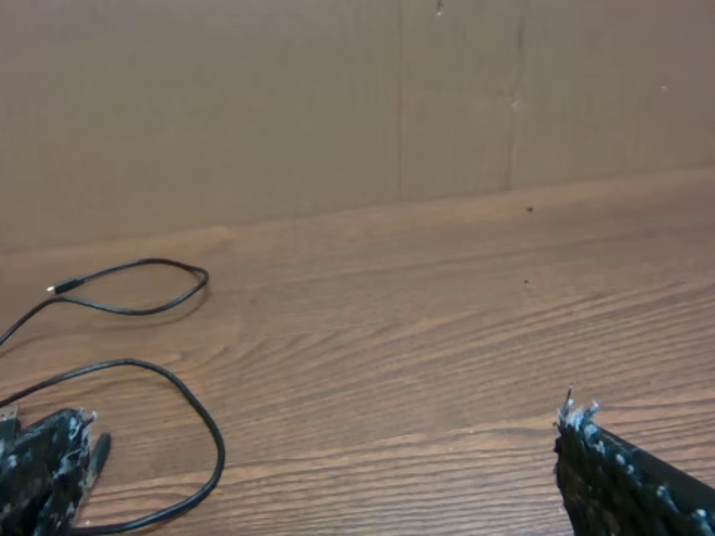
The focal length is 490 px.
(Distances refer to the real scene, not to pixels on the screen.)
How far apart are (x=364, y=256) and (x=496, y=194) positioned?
0.756ft

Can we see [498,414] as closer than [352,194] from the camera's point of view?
Yes

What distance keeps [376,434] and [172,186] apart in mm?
414

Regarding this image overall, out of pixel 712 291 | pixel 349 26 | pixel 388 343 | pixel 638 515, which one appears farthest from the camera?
pixel 349 26

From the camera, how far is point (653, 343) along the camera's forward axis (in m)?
0.38

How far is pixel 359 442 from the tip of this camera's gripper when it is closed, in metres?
0.23

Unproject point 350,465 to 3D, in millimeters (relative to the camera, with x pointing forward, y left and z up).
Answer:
(292, 4, -119)

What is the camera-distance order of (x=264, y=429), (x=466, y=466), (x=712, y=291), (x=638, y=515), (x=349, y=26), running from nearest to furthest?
(x=638, y=515) → (x=466, y=466) → (x=264, y=429) → (x=712, y=291) → (x=349, y=26)

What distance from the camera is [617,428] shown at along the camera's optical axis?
30.9 cm

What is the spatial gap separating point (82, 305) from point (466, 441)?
38.0 cm

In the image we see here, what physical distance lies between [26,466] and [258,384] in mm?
290

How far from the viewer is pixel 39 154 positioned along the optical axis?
53.4 cm

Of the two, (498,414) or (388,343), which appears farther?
(388,343)

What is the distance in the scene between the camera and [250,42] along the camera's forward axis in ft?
1.72

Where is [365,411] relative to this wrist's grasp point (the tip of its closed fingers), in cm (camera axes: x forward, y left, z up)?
(23.3, -1.2, -6.3)

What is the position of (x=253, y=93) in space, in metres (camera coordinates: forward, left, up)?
(0.548, 0.119, 0.201)

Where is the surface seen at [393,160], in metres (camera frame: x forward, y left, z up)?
(0.613, -0.045, 0.136)

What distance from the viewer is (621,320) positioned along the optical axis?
400 mm

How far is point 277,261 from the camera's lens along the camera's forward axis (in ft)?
1.70

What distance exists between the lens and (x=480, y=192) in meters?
0.65

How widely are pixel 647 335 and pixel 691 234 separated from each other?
204mm

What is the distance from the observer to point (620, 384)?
340mm

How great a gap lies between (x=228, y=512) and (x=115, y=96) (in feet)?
1.51

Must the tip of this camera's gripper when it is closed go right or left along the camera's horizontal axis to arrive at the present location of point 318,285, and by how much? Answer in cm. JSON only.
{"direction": "left", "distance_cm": 3.2}

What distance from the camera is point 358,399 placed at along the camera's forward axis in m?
0.34

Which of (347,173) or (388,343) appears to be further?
(347,173)

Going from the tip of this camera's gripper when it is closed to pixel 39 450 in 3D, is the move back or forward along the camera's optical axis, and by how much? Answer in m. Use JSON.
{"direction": "back", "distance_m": 0.020}
